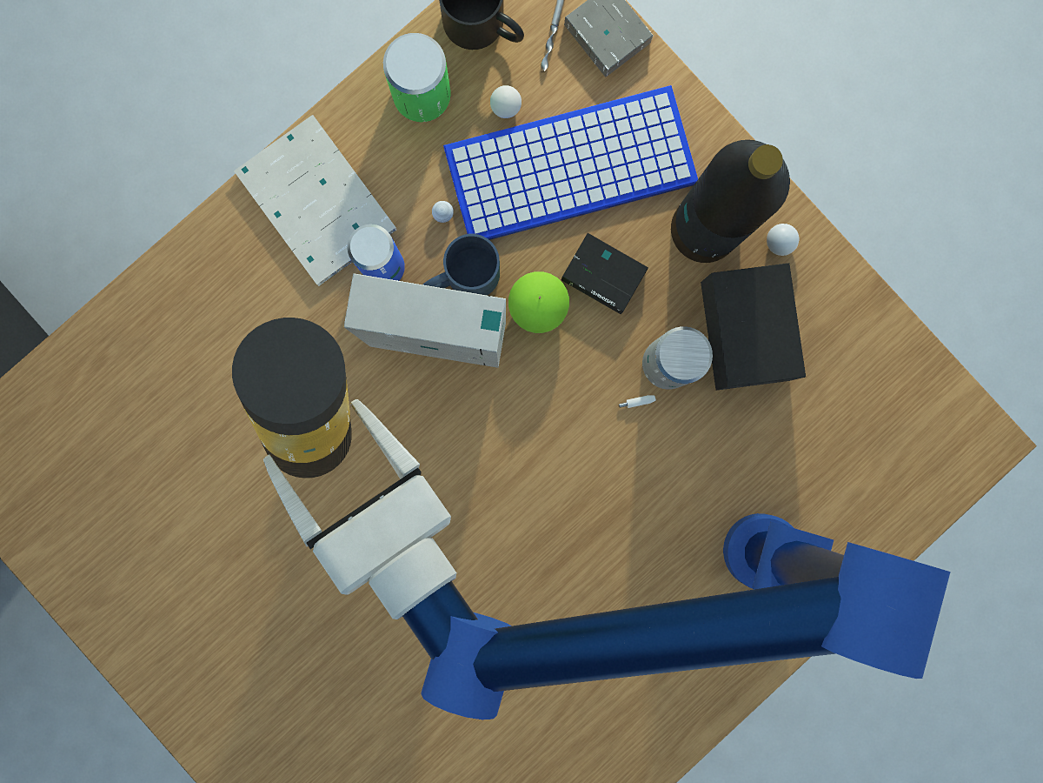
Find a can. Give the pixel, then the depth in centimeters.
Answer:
[677, 358], 116.3 centimeters

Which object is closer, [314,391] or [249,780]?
[314,391]

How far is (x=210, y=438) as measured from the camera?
1271 mm

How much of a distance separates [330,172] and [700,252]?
0.47 m

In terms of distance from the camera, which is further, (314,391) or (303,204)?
(303,204)

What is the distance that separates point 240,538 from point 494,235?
495mm

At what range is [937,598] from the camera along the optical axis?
69.7 centimetres

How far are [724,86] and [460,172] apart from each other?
1.18 m

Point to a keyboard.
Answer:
(571,164)

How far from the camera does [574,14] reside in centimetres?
128.1

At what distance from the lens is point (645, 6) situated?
225.6 cm

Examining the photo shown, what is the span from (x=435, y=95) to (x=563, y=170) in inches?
7.31

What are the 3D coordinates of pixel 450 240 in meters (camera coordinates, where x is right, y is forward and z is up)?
(-0.090, 1.289, 0.192)

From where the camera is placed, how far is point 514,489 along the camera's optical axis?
4.177 feet

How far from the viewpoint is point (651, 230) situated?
1294 millimetres

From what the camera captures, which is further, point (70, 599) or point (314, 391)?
point (70, 599)

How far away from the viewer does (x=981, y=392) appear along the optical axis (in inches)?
50.72

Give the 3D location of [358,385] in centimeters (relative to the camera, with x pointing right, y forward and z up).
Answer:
(-20.6, 127.7, 0.7)

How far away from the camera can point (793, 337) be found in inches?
47.92
